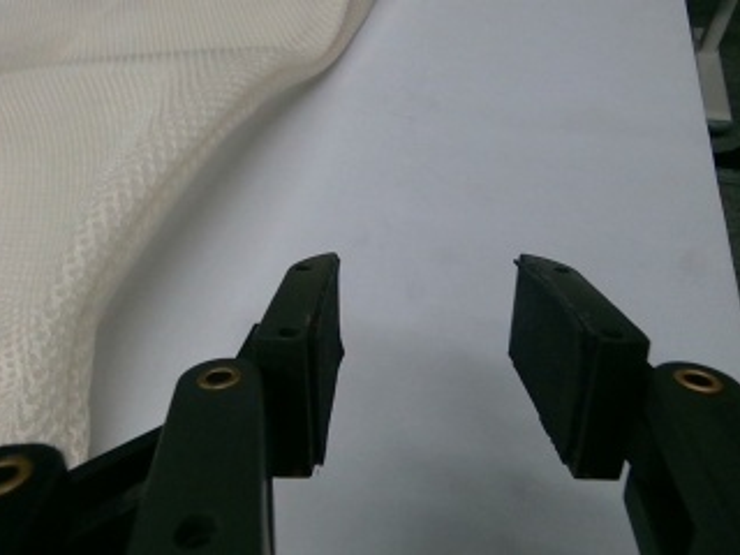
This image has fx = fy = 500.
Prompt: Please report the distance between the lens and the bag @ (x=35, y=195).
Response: 22.9cm

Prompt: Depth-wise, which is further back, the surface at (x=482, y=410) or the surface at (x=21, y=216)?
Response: the surface at (x=21, y=216)

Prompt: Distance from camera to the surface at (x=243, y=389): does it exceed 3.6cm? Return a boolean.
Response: true

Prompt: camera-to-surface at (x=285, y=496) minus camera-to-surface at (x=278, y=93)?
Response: -12.2cm

